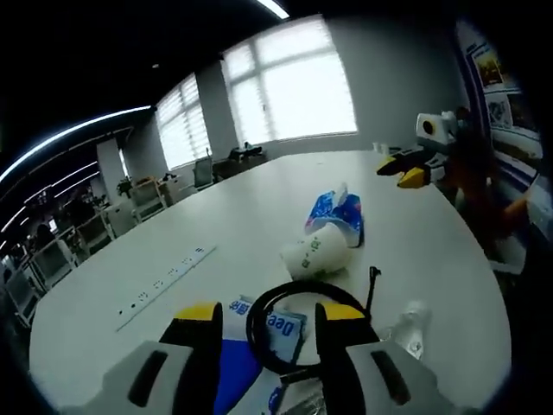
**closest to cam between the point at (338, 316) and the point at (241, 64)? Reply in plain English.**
Closer: the point at (338, 316)

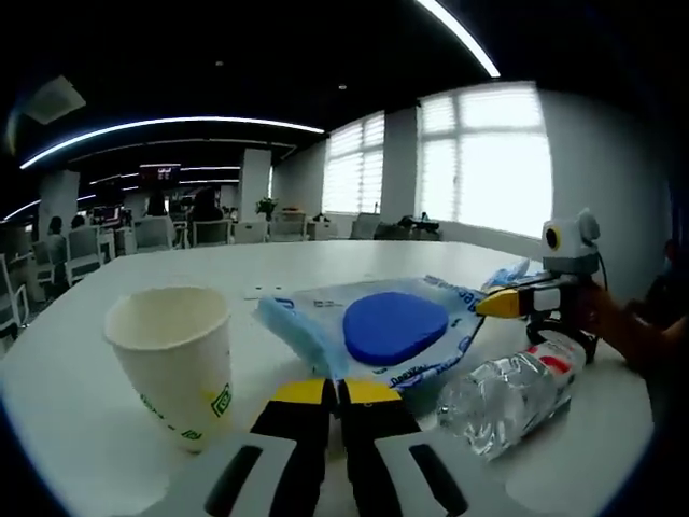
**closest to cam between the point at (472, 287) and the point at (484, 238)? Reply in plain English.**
Closer: the point at (472, 287)

